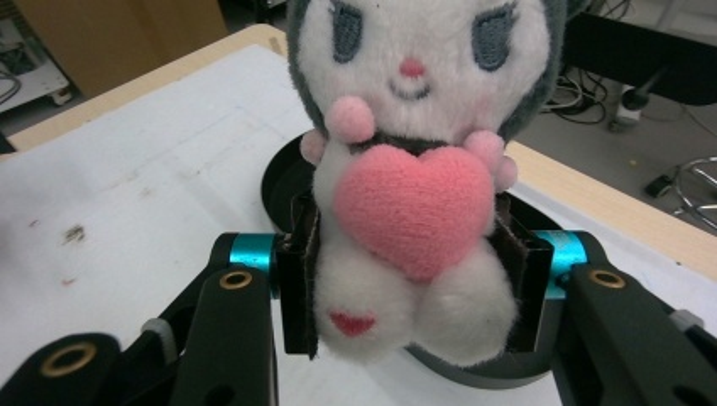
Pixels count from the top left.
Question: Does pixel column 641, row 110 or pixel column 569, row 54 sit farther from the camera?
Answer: pixel column 641, row 110

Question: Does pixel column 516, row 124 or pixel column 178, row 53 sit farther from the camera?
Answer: pixel column 178, row 53

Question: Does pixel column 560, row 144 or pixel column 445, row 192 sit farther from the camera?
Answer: pixel column 560, row 144

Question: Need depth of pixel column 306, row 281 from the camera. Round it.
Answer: 8 cm

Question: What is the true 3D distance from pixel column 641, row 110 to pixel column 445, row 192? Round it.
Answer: 177 cm

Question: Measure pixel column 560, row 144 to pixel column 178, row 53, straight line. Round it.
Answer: 171 cm

